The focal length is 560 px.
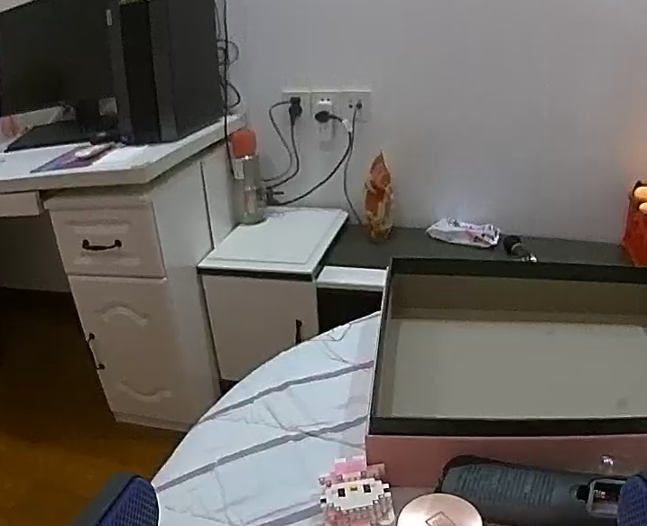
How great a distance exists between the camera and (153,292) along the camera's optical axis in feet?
4.045

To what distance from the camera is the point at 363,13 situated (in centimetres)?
136.6

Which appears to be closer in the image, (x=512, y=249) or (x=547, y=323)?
(x=547, y=323)

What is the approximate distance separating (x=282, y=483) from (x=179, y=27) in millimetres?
1186

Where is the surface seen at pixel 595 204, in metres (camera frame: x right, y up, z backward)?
(0.748, 0.176, -1.411)

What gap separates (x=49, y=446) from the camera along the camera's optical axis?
54.14 inches

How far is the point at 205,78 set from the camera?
1.386 meters

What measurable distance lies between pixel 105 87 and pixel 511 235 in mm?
1232

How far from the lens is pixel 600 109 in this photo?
4.279 feet

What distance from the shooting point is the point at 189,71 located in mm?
1316

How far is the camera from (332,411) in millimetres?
418

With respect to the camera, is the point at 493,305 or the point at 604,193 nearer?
the point at 493,305

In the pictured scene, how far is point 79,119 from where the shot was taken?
1569 millimetres

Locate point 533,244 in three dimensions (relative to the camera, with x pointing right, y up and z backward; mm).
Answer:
(564, 55, -1426)

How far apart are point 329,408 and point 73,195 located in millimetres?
974

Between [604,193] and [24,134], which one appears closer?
[604,193]

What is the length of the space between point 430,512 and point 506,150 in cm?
130.9
